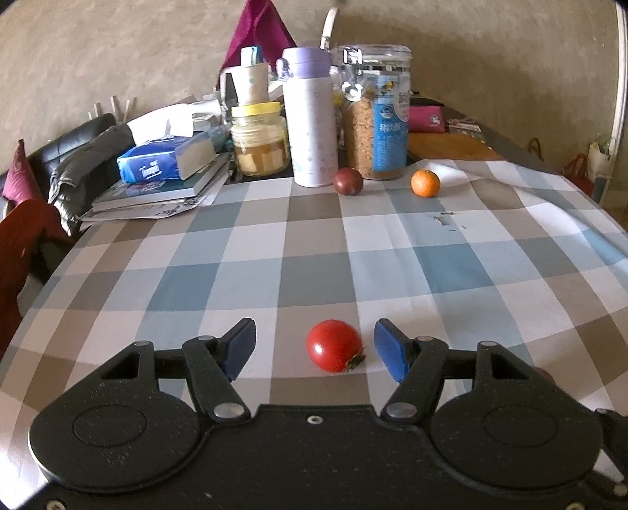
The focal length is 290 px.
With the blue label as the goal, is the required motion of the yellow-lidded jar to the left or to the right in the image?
right

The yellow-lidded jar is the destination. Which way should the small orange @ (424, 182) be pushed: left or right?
left

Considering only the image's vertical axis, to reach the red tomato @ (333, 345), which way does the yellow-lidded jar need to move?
down

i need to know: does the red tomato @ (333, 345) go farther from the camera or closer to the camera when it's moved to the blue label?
farther

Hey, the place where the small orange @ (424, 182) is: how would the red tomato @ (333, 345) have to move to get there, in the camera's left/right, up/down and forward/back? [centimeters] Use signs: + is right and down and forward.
12.5, -14.5, 17.2

